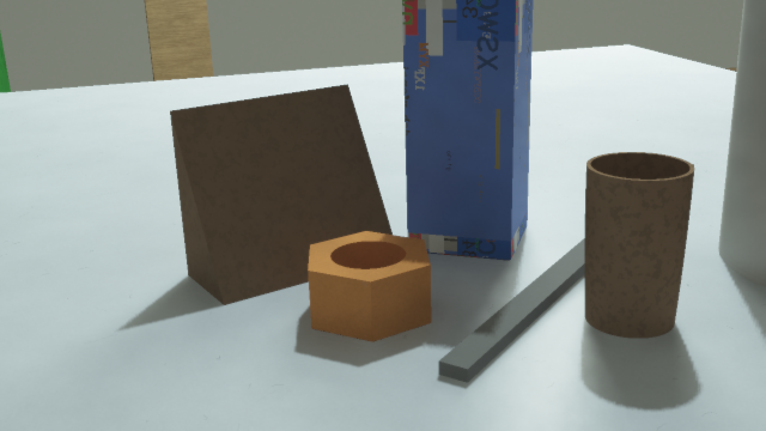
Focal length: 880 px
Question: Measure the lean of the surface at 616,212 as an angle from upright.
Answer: 1°

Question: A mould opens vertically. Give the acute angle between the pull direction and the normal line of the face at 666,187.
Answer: 90°

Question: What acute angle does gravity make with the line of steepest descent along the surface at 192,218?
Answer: 0°

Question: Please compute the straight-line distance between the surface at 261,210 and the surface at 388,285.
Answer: 68mm

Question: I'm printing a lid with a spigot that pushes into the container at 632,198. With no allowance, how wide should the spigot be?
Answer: 29mm

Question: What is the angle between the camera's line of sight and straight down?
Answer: 71°

